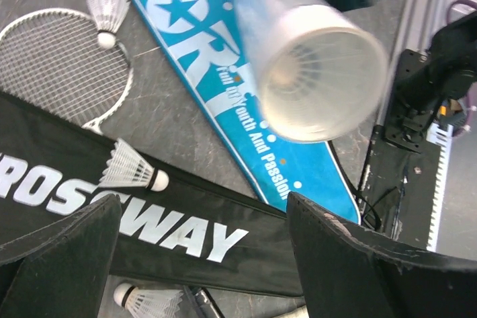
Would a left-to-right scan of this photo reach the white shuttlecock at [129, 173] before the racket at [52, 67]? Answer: no
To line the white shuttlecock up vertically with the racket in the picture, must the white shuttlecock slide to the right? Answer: no
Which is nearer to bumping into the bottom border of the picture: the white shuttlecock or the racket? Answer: the white shuttlecock
